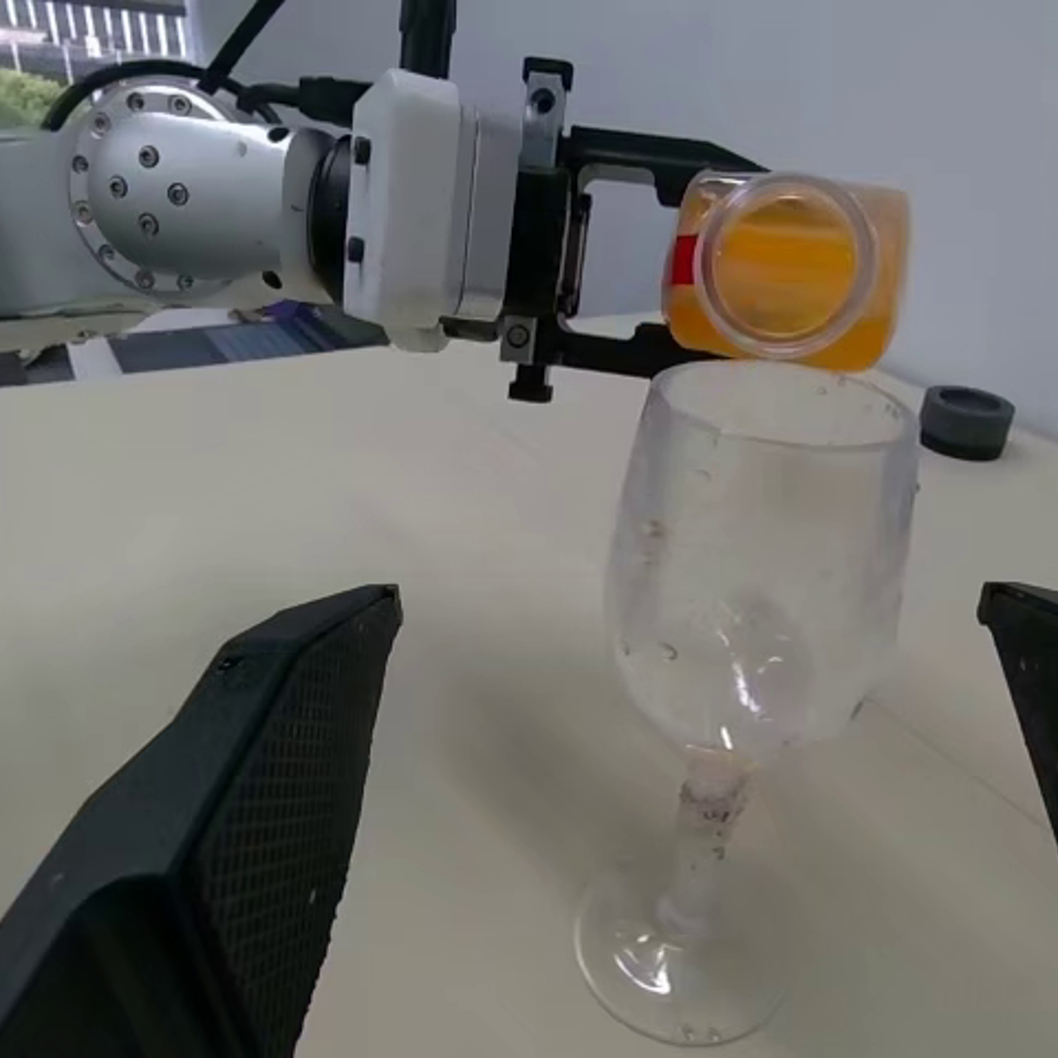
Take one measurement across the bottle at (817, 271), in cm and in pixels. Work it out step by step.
True size ≈ 5.2 cm
Edges: (671, 252), (902, 283)
Apparent size = √((902 - 671)² + (283 - 252)²) = 233 px
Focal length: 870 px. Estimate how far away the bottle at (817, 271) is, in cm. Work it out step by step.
Distance = focal length × true size / apparent size = 870 × 5.2 / 233 = 19.4 cm
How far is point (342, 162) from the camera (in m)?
0.230
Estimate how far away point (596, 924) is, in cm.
27.5
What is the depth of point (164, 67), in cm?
24.3
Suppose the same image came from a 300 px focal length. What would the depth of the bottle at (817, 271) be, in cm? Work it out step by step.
Distance = focal length × true size / apparent size = 300 × 5.2 / 233 = 6.7 cm
